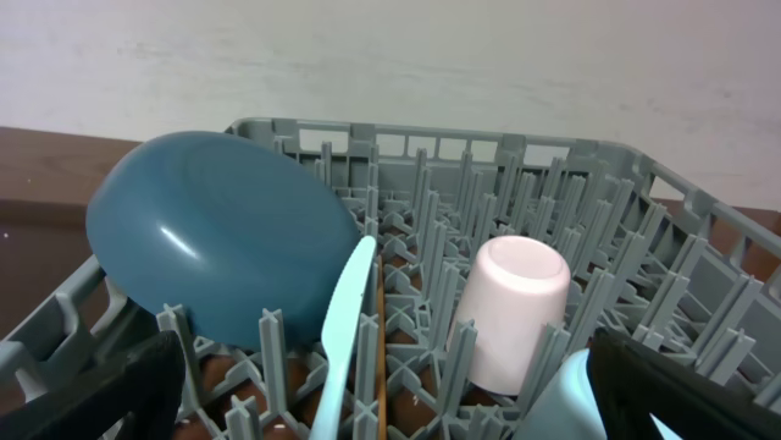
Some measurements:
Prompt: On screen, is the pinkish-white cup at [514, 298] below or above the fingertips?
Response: above

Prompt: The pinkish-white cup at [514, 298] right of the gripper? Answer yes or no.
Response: yes

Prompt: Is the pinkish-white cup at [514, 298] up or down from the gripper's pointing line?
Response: down

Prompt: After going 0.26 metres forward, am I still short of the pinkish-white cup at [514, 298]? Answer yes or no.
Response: no

